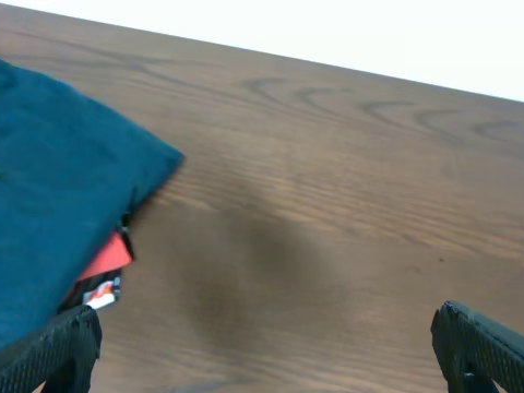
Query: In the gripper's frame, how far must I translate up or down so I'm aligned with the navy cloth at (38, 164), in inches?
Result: 1.9 inches down
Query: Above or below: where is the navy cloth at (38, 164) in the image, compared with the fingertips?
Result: above
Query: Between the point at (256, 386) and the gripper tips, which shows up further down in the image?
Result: the point at (256, 386)
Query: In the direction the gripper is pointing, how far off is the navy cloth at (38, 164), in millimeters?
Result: 246 millimeters
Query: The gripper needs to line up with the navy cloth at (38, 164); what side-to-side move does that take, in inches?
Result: 8.7 inches to the left
